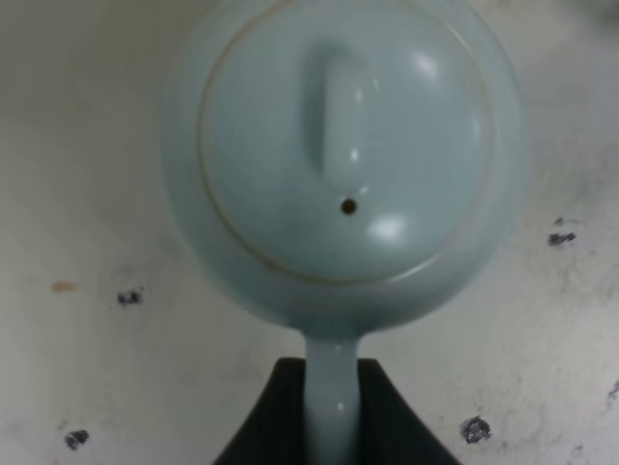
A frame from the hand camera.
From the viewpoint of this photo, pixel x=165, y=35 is 9 in away.
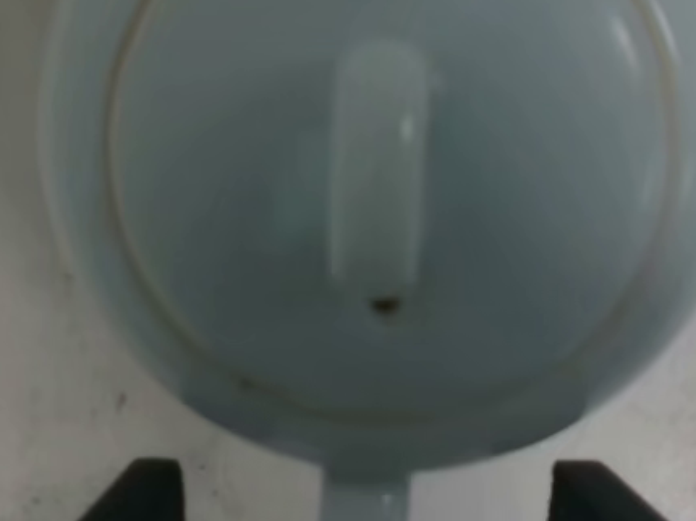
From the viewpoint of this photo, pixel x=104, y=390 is 7 in away.
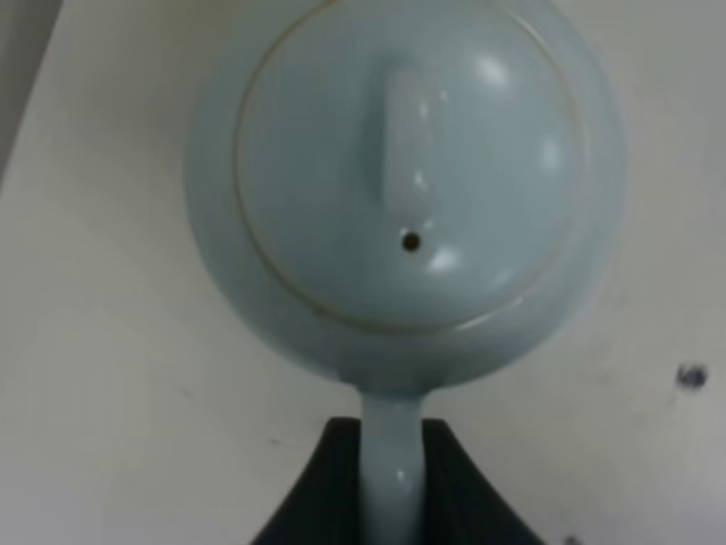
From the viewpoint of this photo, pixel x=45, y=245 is 12 in away.
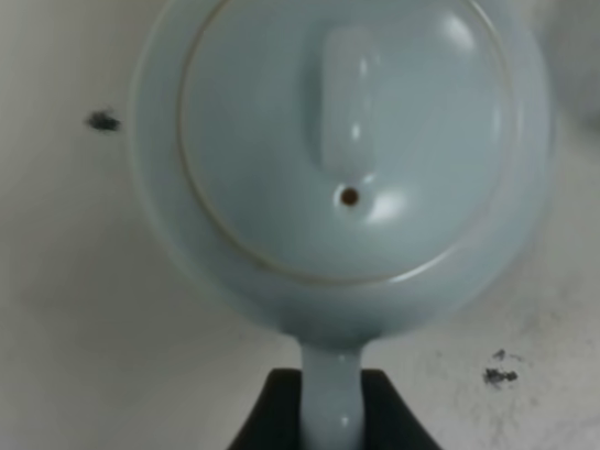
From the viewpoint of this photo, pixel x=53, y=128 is 8 in away.
